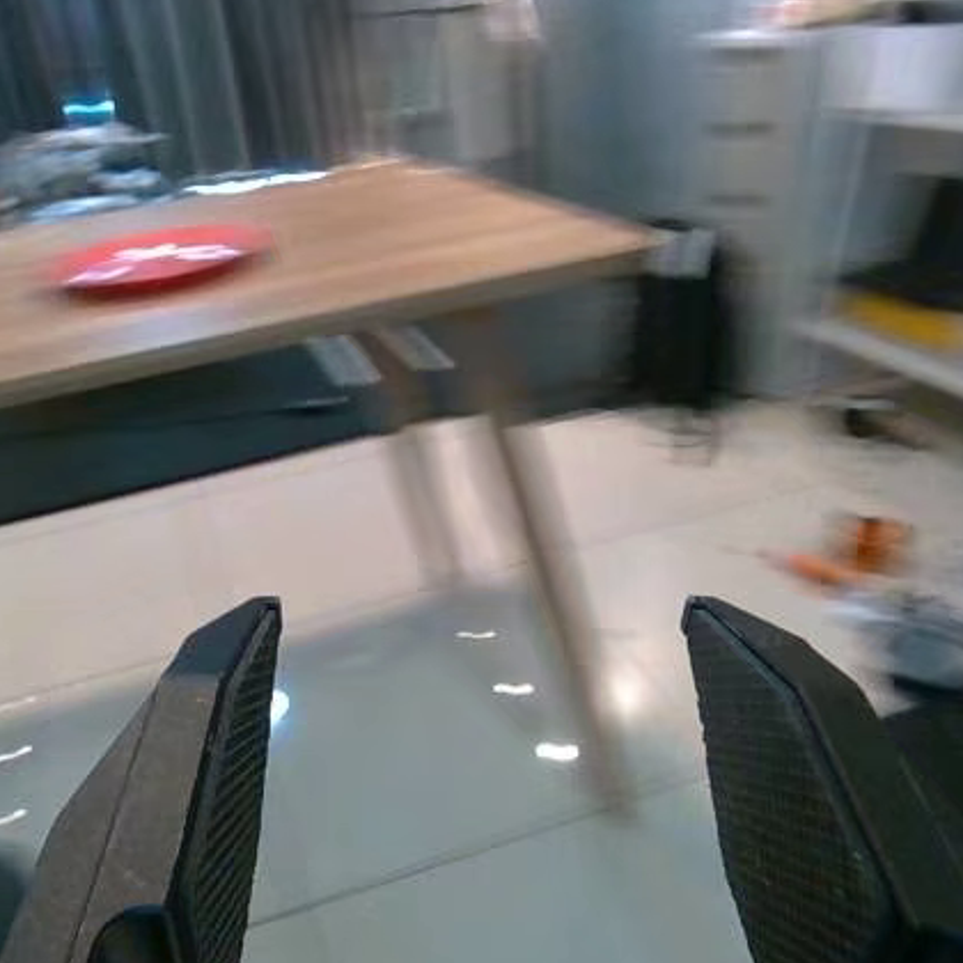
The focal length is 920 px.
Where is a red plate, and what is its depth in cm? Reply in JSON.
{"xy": [159, 260], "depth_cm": 85.8}
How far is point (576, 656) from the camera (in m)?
0.94
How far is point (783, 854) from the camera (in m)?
0.08
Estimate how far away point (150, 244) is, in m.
0.90
